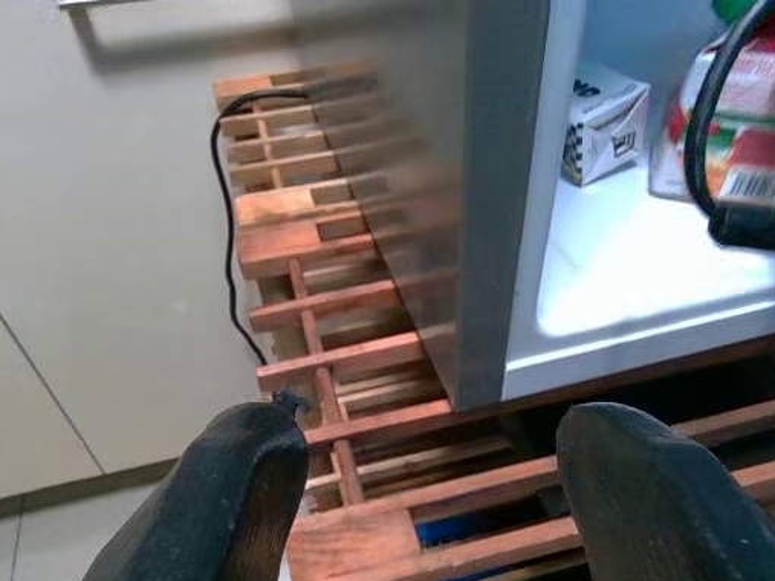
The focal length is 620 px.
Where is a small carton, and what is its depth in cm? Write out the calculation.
Position in the image: (610, 103)
Opposite edges: (600, 176), (614, 72)
Apparent span = √((614 - 600)² + (176 - 72)²) = 105 px
Real span ≈ 5.4 cm
Distance = focal length × real span / apparent span = 620 × 5.4 / 105 = 31.9 cm
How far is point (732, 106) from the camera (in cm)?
29.3
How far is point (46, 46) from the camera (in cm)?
49.9
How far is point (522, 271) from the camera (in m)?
0.235
